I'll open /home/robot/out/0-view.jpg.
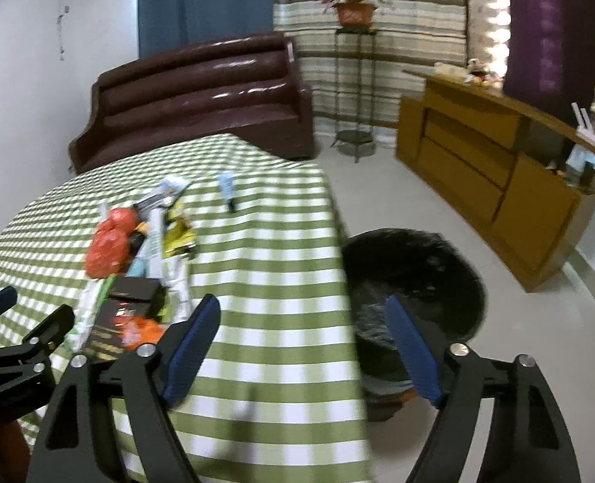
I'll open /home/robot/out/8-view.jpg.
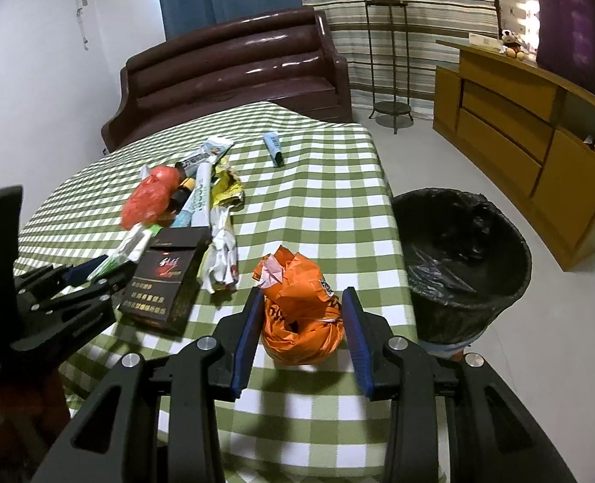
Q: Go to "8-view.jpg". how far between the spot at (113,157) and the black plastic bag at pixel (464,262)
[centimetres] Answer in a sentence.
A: My estimate is 84.6 cm.
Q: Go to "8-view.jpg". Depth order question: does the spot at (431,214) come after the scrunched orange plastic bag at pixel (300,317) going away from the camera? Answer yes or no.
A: Yes
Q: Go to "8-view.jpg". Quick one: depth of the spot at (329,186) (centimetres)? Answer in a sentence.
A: I'd say 24.9 cm.
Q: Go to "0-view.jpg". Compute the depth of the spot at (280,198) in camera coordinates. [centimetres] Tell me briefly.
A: 30.9 cm, roughly.
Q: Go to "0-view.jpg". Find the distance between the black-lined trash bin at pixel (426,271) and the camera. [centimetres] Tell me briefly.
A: About 37.7 cm.
